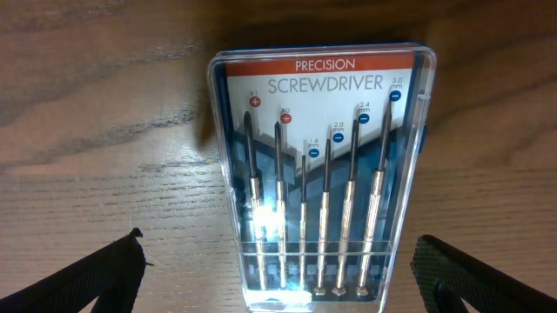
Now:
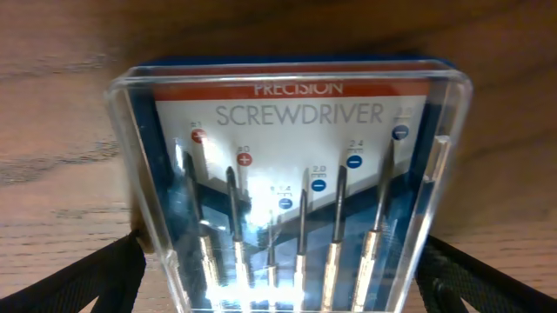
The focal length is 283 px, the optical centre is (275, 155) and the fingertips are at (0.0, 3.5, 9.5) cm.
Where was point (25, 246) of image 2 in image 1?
[114, 196]
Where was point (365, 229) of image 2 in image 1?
[372, 170]
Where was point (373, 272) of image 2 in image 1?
[379, 207]
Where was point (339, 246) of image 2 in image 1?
[354, 184]
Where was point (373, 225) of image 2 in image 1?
[378, 166]
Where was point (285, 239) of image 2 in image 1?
[314, 178]
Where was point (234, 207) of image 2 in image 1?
[278, 155]
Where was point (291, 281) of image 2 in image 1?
[317, 216]
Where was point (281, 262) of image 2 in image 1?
[310, 200]
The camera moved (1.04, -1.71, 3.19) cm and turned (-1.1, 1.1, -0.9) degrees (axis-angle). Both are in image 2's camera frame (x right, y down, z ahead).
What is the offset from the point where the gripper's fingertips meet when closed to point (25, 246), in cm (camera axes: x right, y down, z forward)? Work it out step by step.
Match in image 1: (114, 196)
Lens distortion: small
Corrected for the turn = (114, 196) rotated by (1.1, -1.1, 0.9) degrees = (107, 188)
Shift in x = 107 - 25 = 82 px
Pixels from centre = 107 - 275 = -168 px
Depth = (focal length * move right - pixels from centre * move ahead) / shift = (283 * 1.04 - (-168) * 3.19) / 82 = (294.32 - (-535.92)) / 82 = 830.24 / 82 = 10.1 cm
Right of the camera = (x - centre x) * depth / focal length = (25 - 275) * 10.1 / 283 = -8.9 cm
Down from the camera = (y - centre y) * depth / focal length = (246 - 155) * 10.1 / 283 = 3.2 cm
From the fingertips = (right, down, depth) - fingertips = (-8.9, 3.2, 10.1) - (0.0, 3.5, 9.5) = (-8.9, -0.3, 0.6) cm
Would the fingertips close on that exact spot? no
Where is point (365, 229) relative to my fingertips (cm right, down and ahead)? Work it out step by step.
Match in image 1: (372, 170)
Lens distortion: small
Corrected for the turn = (372, 170) rotated by (1.1, -1.1, 0.9) degrees = (366, 166)
Shift in y = 166 - 229 = -63 px
Pixels from centre = 166 - 155 = 11 px
Depth = (focal length * move down - pixels from centre * move ahead) / shift = (283 * (-1.71) - 11 * 3.19) / (-63) = (-483.93 - 35.09) / (-63) = -519.02 / (-63) = 8.2 cm
Right of the camera = (x - centre x) * depth / focal length = (365 - 275) * 8.2 / 283 = 2.6 cm
Down from the camera = (y - centre y) * depth / focal length = (229 - 155) * 8.2 / 283 = 2.1 cm
From the fingertips = (right, down, depth) - fingertips = (2.6, 2.1, 8.2) - (0.0, 3.5, 9.5) = (2.6, -1.4, -1.3) cm
Would the fingertips close on that exact spot? maybe
